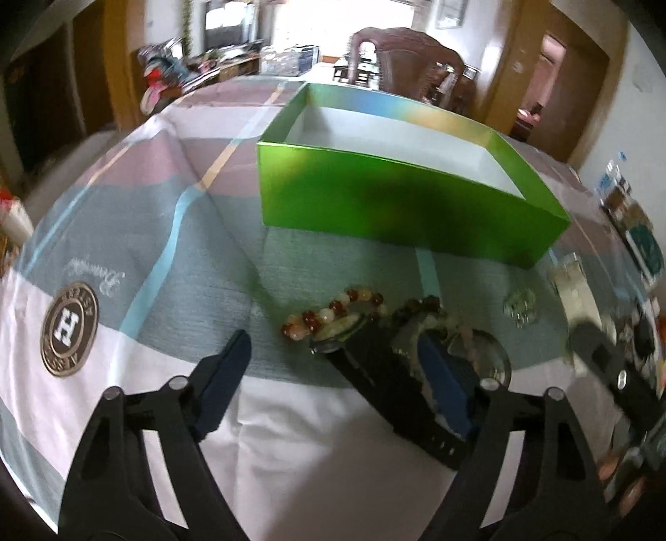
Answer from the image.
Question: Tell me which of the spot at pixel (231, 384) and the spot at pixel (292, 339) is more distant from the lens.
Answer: The spot at pixel (292, 339).

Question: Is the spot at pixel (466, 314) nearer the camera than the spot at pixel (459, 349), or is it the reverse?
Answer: The spot at pixel (459, 349).

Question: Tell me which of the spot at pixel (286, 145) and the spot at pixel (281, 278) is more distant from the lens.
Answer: The spot at pixel (281, 278).

